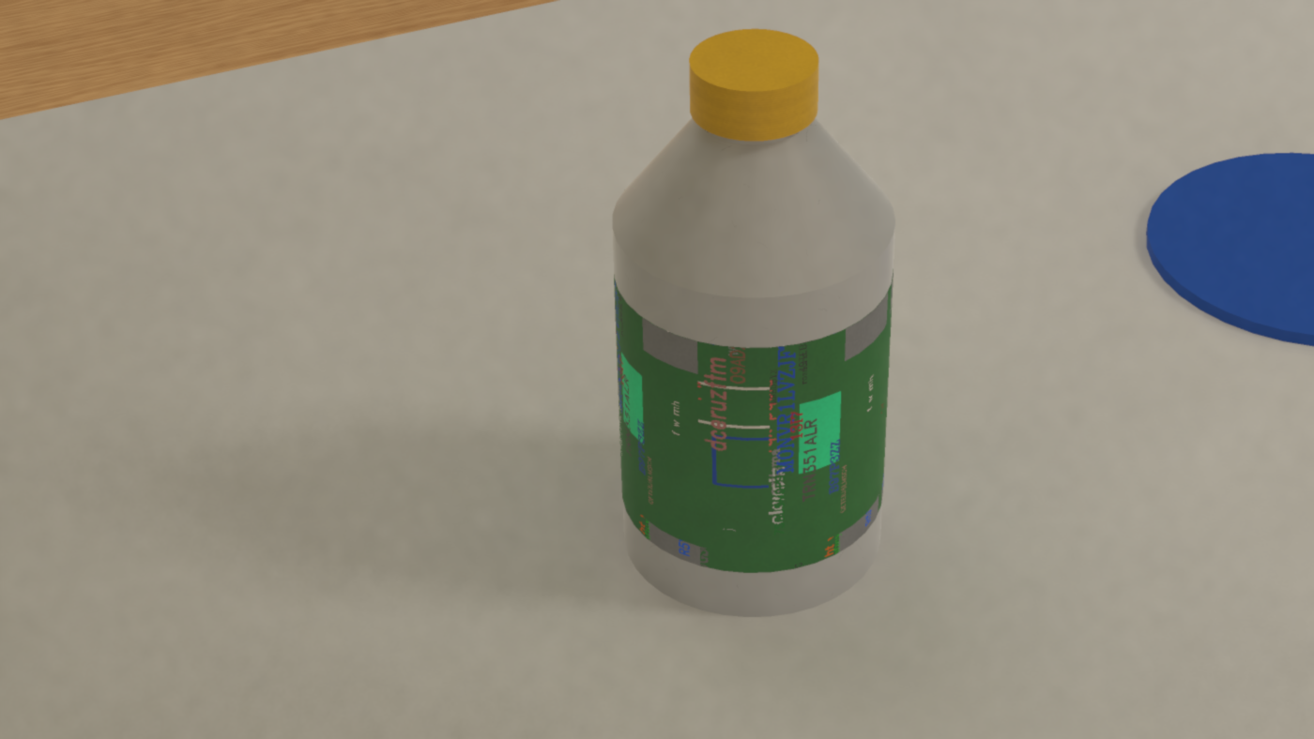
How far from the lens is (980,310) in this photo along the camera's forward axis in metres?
0.702

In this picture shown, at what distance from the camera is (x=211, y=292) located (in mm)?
719

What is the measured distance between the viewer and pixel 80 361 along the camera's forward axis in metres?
0.690

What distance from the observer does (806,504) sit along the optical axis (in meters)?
0.575

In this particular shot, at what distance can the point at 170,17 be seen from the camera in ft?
7.163

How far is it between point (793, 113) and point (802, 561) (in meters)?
0.120

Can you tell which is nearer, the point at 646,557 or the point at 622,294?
the point at 622,294

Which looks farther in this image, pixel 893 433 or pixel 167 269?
pixel 167 269

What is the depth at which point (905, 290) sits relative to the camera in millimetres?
711

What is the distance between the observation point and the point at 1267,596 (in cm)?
59.6

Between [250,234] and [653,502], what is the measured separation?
0.218m

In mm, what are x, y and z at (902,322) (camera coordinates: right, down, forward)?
(74, -14, 698)

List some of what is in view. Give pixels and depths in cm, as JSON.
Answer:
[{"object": "bottle", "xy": [753, 342], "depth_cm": 54.3}]

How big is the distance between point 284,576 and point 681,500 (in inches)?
4.36

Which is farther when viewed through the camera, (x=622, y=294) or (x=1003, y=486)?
(x=1003, y=486)

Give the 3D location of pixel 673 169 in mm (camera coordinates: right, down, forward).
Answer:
(4, -47, 547)

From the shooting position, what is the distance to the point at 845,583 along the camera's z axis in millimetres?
599

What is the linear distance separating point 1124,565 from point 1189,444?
0.186 feet
